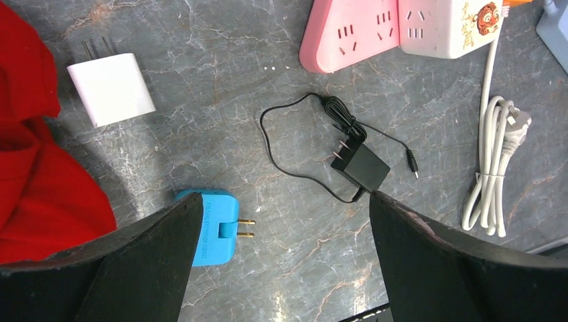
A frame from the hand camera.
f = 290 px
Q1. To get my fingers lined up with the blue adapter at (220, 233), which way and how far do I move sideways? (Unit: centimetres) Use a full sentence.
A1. To be in line with the blue adapter at (220, 233), the fingertips should slide 5.8 centimetres left.

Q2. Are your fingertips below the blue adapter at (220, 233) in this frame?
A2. No.

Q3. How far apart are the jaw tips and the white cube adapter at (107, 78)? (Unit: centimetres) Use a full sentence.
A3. The straight-line distance between the gripper tips and the white cube adapter at (107, 78) is 14.7 centimetres.

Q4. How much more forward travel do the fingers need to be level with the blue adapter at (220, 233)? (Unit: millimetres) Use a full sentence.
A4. The approach-axis offset between the TCP and the blue adapter at (220, 233) is 33 millimetres.

